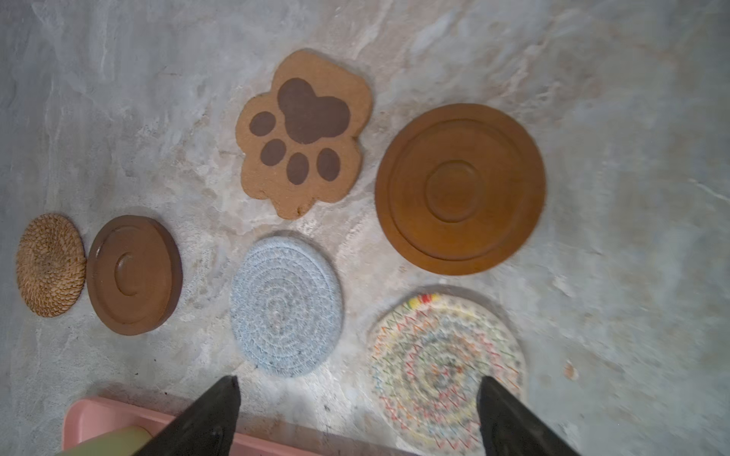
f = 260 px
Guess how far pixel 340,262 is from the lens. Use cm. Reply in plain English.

From where the picture was taken, pixel 340,262 is about 20.7 cm away.

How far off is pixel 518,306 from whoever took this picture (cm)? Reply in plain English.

From the viewpoint of this photo, pixel 518,306 is 17.5 cm away.

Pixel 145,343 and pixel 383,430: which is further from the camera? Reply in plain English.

For pixel 145,343 versus pixel 383,430, the deeper object is pixel 145,343.

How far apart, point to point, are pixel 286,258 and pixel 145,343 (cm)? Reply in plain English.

Taking depth into account, pixel 286,258 and pixel 145,343 are 17.9 cm apart.

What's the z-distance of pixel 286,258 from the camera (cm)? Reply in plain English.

The depth of pixel 286,258 is 21.3 cm.

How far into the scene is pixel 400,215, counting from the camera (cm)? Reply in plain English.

The estimated depth of pixel 400,215 from the camera is 18.7 cm.

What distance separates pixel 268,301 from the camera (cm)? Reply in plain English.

Looking through the camera, pixel 268,301 is about 21.5 cm away.

